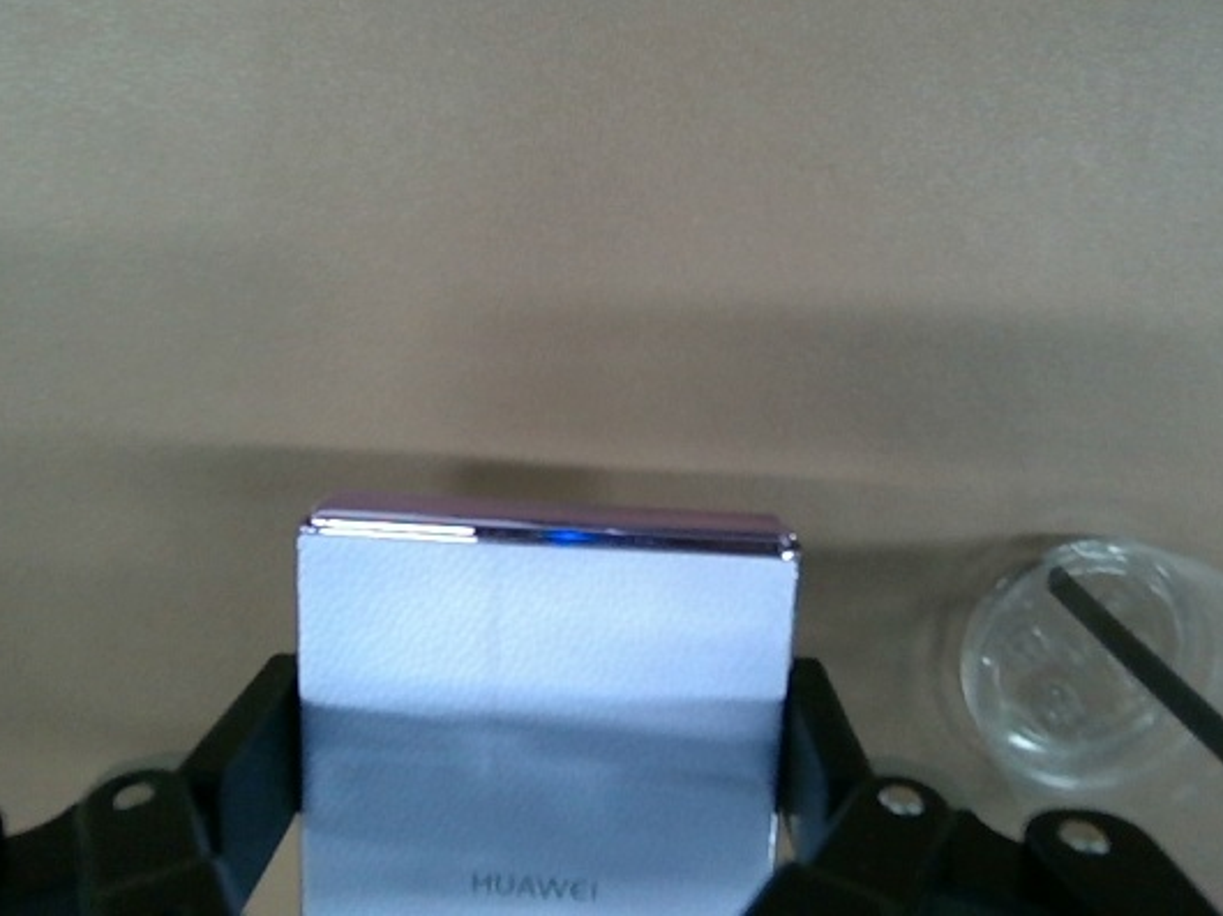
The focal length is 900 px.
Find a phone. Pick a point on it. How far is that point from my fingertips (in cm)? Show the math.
Where the fingertips would meet: pixel (553, 691), depth: about 16.4 cm
Phone: pixel (543, 691), depth: about 13.3 cm
Forward = object depth - fingertip depth = 13.3 - 16.4 = -3.1 cm
Right of the fingertips: about 0.1 cm
Down from the fingertips: about -1.1 cm
Straight-line distance = sqrt(forward^2 + right^2 + down^2) = sqrt((-3.1)^2 + 0.1^2 + (-1.1)^2) = 3.3 cm
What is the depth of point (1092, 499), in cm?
20.5
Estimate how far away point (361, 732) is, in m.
0.134
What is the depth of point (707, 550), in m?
0.130
